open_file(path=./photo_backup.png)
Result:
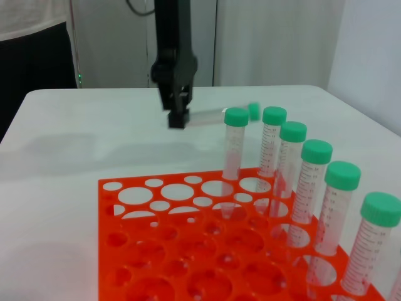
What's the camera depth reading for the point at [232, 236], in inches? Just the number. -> 11.5
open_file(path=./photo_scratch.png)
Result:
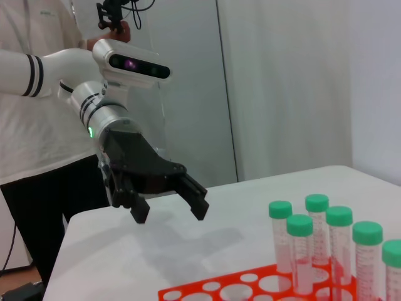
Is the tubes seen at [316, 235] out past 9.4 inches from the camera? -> Yes
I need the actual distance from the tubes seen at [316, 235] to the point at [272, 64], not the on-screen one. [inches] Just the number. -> 44.2
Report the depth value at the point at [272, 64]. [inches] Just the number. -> 54.5
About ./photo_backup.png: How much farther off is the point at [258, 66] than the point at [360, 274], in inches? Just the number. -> 44.1
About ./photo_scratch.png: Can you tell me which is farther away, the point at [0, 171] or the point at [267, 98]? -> point at [267, 98]
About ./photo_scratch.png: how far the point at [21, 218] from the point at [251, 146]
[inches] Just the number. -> 38.5
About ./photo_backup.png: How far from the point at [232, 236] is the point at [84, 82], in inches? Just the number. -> 73.0
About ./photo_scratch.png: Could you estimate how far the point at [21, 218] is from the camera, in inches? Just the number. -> 48.3
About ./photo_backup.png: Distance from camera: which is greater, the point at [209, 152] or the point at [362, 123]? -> point at [362, 123]
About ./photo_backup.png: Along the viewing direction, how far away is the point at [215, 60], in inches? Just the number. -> 76.8
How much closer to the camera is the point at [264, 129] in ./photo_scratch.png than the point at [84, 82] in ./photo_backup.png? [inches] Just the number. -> 17.1
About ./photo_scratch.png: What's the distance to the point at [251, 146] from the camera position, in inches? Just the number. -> 68.1
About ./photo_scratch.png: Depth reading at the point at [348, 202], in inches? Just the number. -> 27.3
